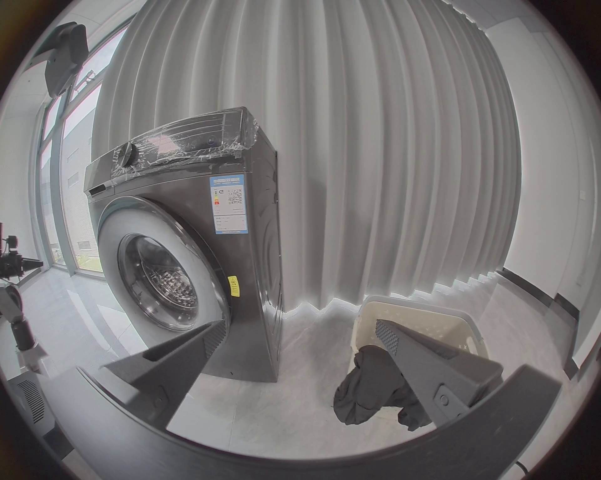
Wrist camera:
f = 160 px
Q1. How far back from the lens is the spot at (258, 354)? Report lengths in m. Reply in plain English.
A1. The depth at the spot at (258, 354) is 0.418 metres.

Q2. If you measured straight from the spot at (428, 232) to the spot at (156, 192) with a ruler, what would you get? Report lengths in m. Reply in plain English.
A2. distance from the spot at (428, 232) to the spot at (156, 192) is roughly 1.161 metres

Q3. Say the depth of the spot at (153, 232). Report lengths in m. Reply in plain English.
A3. From the lens, the spot at (153, 232) is about 0.268 metres away.

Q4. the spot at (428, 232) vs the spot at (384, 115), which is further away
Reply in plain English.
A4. Given the spot at (428, 232) and the spot at (384, 115), the farther one from the lens is the spot at (428, 232).

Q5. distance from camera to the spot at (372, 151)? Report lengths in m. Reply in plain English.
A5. The distance between the lens and the spot at (372, 151) is 0.646 metres.

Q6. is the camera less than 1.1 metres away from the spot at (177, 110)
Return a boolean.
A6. True

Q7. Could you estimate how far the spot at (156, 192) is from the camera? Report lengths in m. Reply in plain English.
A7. From the viewpoint of this photo, the spot at (156, 192) is 0.265 metres away.

